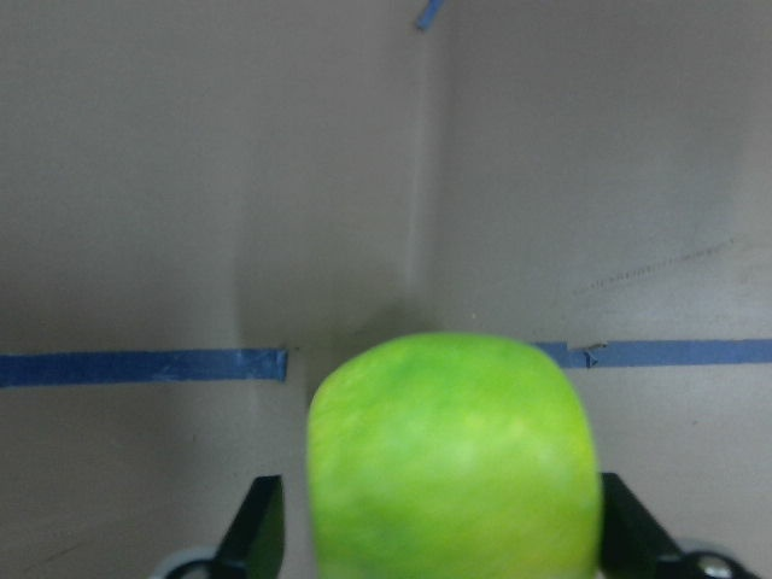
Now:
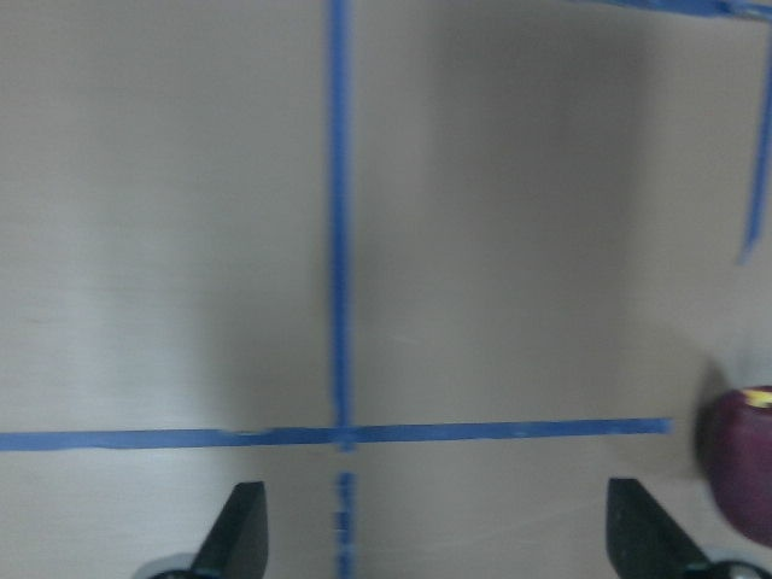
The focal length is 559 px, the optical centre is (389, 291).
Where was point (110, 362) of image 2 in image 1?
out of view
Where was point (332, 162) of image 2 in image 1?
out of view
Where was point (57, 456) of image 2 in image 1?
out of view
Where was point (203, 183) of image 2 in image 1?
out of view
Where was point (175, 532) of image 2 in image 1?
out of view
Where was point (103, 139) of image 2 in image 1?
out of view
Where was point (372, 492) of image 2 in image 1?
out of view
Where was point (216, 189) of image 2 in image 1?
out of view
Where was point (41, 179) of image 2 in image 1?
out of view
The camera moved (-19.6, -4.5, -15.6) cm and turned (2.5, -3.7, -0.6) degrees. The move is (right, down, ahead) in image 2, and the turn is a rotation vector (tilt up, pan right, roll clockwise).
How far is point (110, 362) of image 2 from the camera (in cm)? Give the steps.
Same point in image 1: out of view, so can't triangulate
Depth ≈ 28.7 cm
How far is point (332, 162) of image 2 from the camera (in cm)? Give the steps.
Same point in image 1: out of view, so can't triangulate
Depth ≈ 28.6 cm
